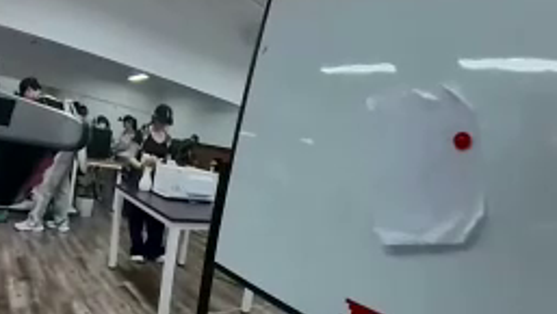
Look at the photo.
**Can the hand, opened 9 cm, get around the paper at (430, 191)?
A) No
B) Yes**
A

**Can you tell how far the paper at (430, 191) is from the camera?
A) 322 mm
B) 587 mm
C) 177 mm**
B

